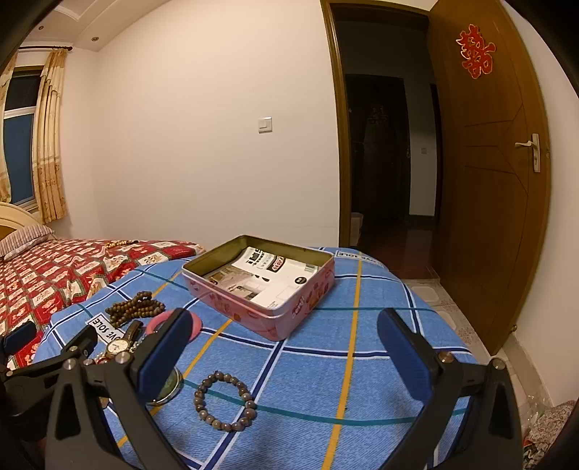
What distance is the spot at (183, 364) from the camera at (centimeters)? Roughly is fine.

20

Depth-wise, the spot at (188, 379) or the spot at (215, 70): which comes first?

spot at (188, 379)

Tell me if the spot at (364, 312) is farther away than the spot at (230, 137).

No.

